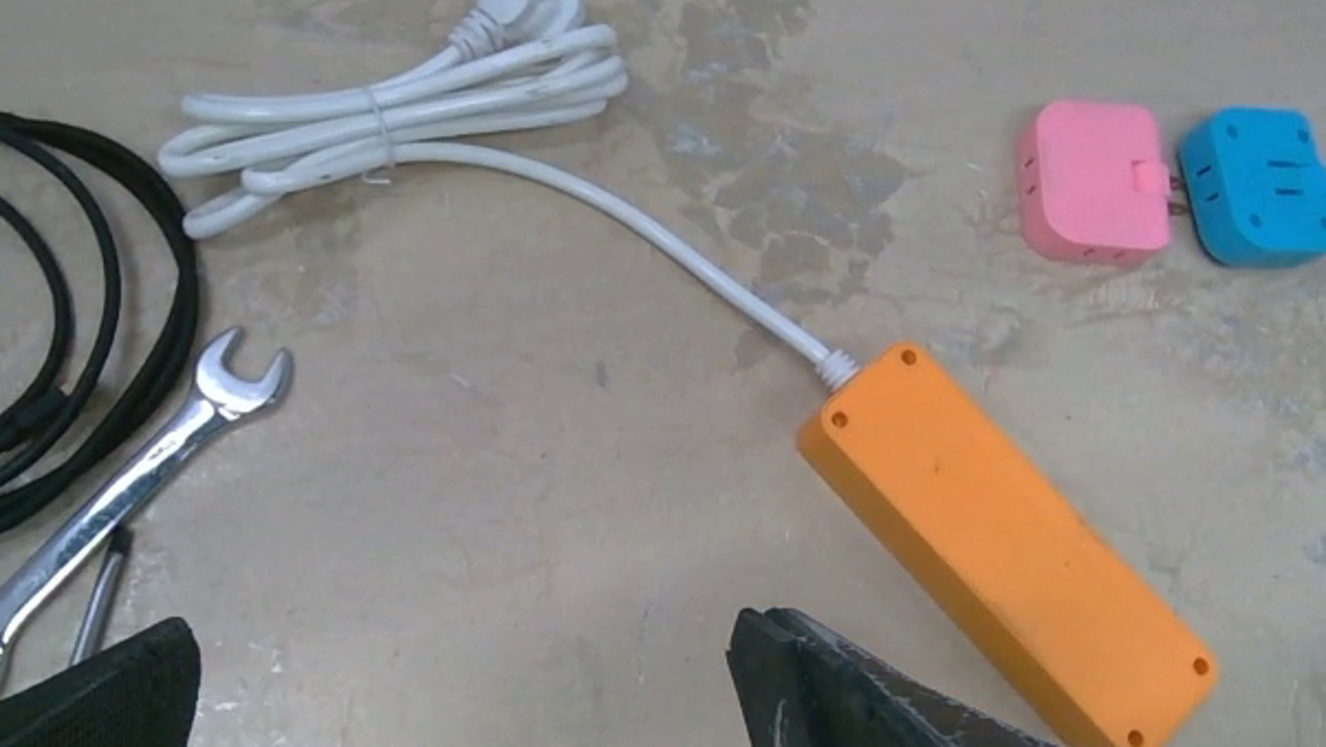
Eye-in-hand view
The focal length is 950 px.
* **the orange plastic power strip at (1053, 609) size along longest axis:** 0.159 m
